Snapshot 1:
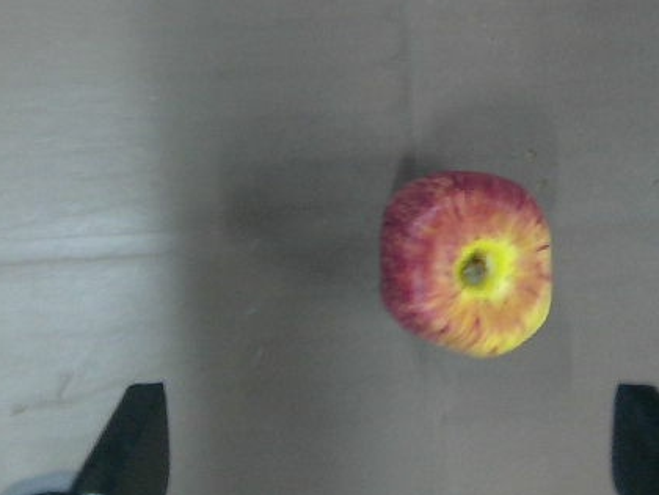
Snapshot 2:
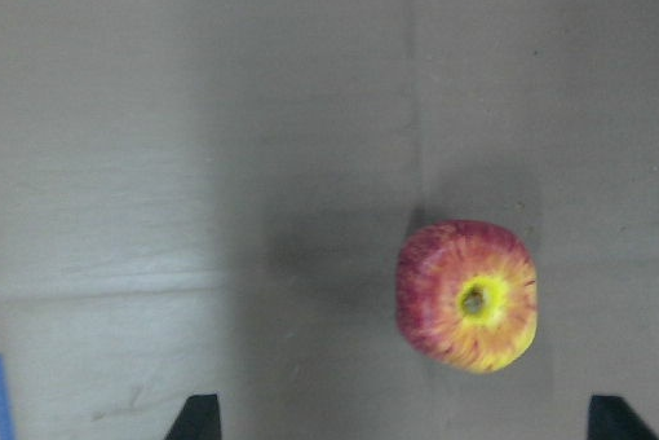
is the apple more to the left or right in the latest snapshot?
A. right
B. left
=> A. right
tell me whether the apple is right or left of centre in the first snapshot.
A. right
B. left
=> A. right
